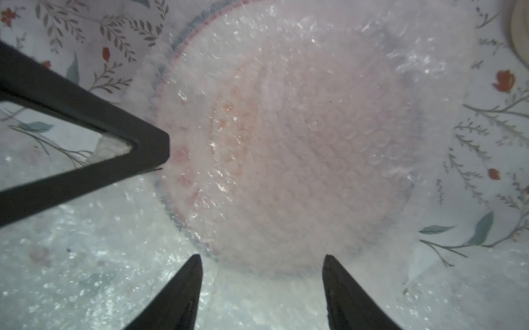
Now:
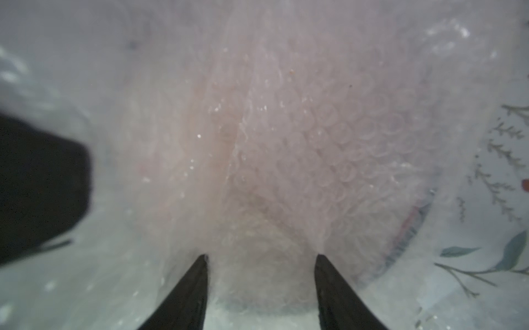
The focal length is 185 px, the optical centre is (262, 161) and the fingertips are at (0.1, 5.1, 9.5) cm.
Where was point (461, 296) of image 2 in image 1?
[441, 266]
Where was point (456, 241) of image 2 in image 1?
[436, 221]
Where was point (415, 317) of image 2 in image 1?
[403, 286]
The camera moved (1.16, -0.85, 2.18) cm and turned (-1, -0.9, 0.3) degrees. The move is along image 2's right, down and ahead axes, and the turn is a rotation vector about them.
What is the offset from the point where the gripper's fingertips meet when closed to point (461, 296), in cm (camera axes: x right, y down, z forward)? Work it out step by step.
In image 1: (441, 266)
Lens distortion: small
With the camera's turn undone = (441, 266) rotated by (1, 0.9, -0.3) degrees = (445, 262)
Parallax in y = 262 - 296 = -34 px
Pixels from centre = 262 - 161 = 101 px
Depth = (focal length * move down - pixels from centre * move ahead) / parallax = (185 * (-0.85) - 101 * 2.18) / (-34) = (-157.25 - 220.18) / (-34) = -377.43 / (-34) = 11.1 cm
Right of the camera ~ 12.0 cm
Down from the camera ~ 7.6 cm
From the fingertips = (right, down, depth) - fingertips = (12.0, 7.6, 11.1) - (0.1, 5.1, 9.5) = (11.9, 2.5, 1.6) cm
Between the fingers? no
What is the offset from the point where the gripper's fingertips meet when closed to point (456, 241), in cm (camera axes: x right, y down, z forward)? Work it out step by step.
In image 1: (436, 221)
Lens distortion: small
With the camera's turn undone = (436, 221) rotated by (1, 0.9, -0.3) degrees = (441, 217)
Parallax in y = 217 - 241 = -24 px
Pixels from centre = 217 - 161 = 56 px
Depth = (focal length * move down - pixels from centre * move ahead) / parallax = (185 * (-0.85) - 56 * 2.18) / (-24) = (-157.25 - 122.08) / (-24) = -279.33 / (-24) = 11.6 cm
Right of the camera ~ 12.2 cm
Down from the camera ~ 4.7 cm
From the fingertips = (right, down, depth) - fingertips = (12.2, 4.7, 11.6) - (0.1, 5.1, 9.5) = (12.1, -0.4, 2.1) cm
Between the fingers? no
